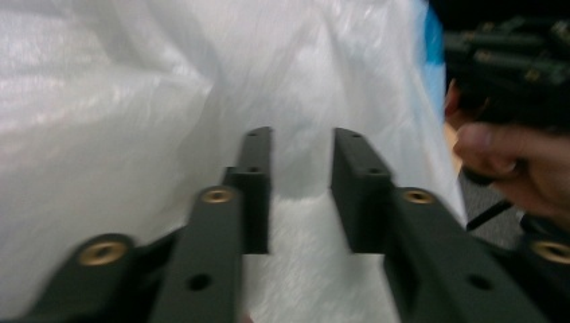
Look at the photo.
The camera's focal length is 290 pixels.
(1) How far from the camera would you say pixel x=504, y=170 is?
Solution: 18.8 centimeters
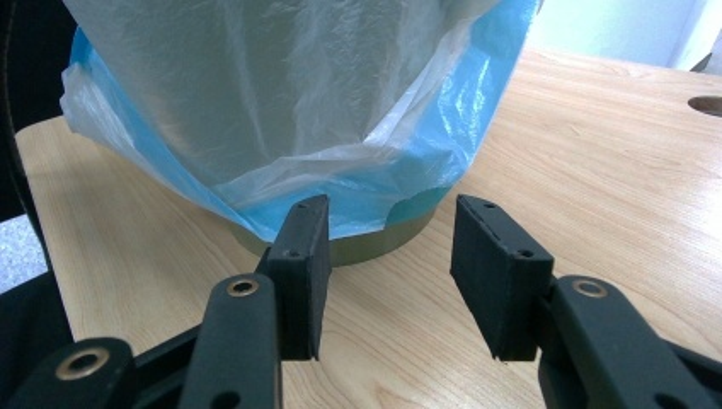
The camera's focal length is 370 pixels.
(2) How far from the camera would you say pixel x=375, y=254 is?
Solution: 22.8 centimeters
